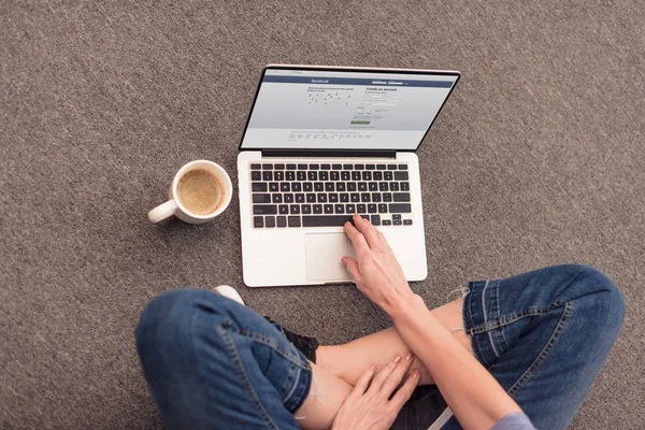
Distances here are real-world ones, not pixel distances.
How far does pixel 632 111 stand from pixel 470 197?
0.40 m

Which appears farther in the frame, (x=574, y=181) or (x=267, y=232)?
(x=574, y=181)

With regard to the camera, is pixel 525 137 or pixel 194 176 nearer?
pixel 194 176

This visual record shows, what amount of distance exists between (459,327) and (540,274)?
0.49 ft

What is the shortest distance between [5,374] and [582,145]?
1.09 m

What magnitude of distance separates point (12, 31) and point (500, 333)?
3.00 feet

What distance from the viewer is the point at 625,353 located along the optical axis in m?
1.23

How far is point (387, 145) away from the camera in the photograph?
1108 millimetres

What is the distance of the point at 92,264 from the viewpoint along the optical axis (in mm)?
1038

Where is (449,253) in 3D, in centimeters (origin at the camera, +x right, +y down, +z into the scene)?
(23, 7, 118)

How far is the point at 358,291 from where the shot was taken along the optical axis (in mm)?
1131

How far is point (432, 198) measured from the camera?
1190mm

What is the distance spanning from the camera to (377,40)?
122 centimetres

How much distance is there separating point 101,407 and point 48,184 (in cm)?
36

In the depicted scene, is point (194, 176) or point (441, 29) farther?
point (441, 29)

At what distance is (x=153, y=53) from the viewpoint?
1.12 meters

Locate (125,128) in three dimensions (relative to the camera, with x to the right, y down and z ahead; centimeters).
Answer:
(-33, -14, 108)

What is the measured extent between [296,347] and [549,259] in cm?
52

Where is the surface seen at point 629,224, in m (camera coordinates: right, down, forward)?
(0.59, 0.02, 1.27)

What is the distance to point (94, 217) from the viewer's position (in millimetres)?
1049

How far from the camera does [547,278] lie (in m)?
1.00
